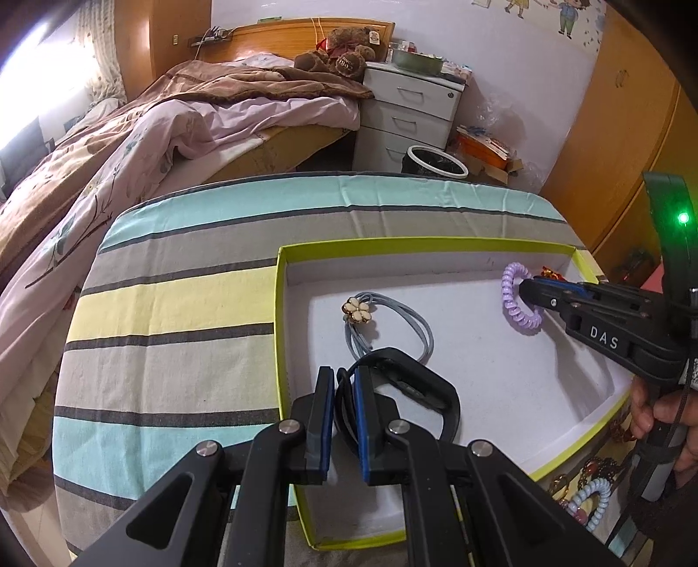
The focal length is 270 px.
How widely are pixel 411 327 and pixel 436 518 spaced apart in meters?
0.12

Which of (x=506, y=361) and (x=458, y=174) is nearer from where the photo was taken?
(x=506, y=361)

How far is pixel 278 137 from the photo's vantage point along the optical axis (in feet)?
2.12

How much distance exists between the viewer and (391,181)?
0.822 feet

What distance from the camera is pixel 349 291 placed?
17.0 centimetres

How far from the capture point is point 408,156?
847mm

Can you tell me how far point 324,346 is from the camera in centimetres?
14.8

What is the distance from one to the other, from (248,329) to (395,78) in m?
1.10

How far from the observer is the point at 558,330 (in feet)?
0.56

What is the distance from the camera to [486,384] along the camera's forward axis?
142 mm

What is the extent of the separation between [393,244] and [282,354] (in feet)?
0.31

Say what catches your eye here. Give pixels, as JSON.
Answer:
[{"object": "black band", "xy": [436, 387]}]

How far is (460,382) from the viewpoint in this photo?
0.14 meters

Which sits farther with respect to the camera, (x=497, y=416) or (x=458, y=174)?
(x=458, y=174)

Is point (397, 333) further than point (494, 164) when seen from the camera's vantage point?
No

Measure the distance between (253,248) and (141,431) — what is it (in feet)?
0.48

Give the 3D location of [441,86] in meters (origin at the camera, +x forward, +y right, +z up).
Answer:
(0.704, 0.355, 0.820)

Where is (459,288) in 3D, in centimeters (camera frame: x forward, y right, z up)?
(18.2, 8.2, 1.2)
